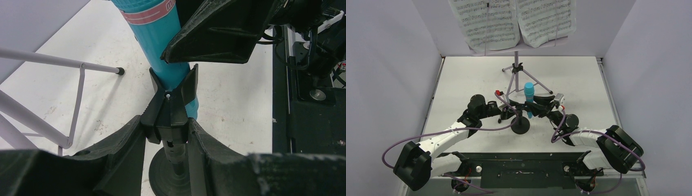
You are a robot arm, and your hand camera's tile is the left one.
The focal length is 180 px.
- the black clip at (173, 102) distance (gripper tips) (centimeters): 2
